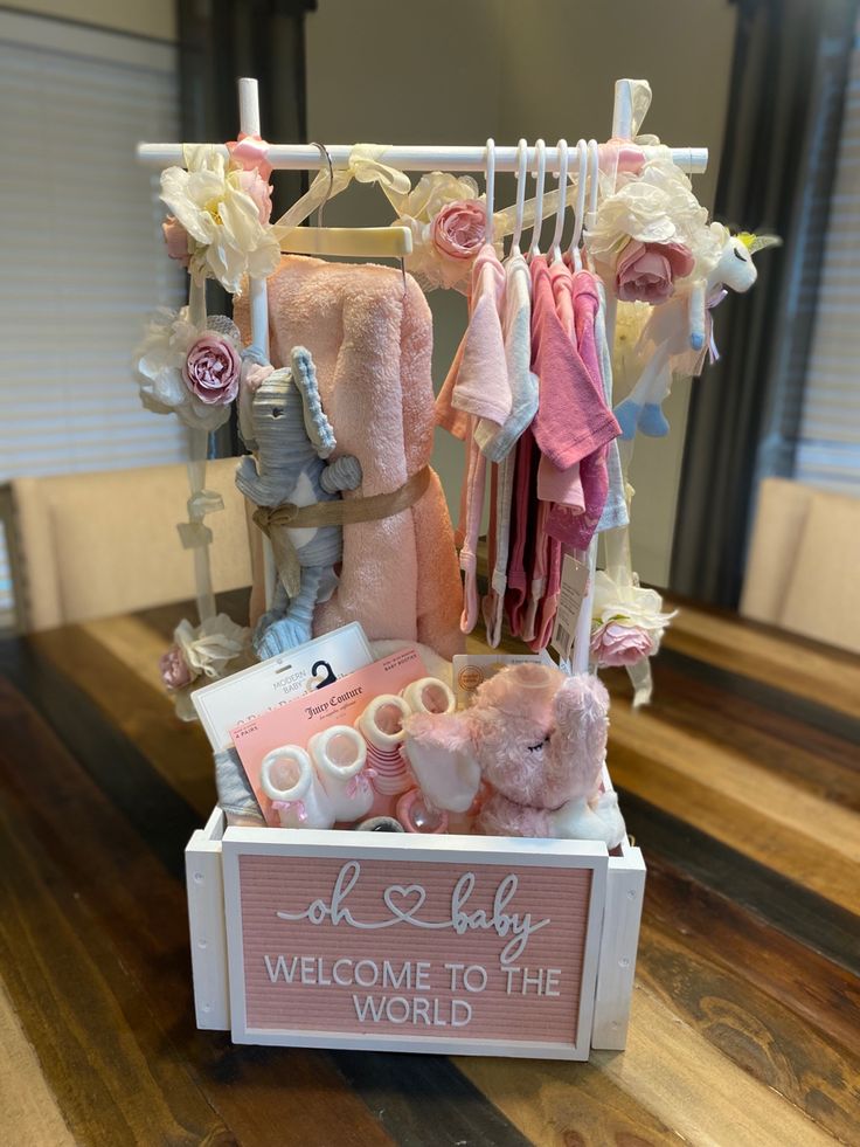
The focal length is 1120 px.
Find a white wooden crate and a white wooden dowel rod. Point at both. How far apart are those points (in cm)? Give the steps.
White wooden crate: at (407, 941), depth ≈ 100.1 cm
White wooden dowel rod: at (422, 157), depth ≈ 105.5 cm
Gap in the image plane ≈ 72.0 cm
Depth gap = 105.5 - 100.1 = 5.4 cm
Total distance = √(gap in the image plane² + depth gap²) = √(72.0² + 5.4²) = 72.2 cm
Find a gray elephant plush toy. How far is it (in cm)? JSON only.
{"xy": [288, 489], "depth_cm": 110.1}
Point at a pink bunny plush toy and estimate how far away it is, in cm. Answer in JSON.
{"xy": [521, 755], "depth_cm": 98.4}
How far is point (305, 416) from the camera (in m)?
1.06
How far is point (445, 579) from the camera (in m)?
1.17
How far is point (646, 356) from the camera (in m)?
1.12
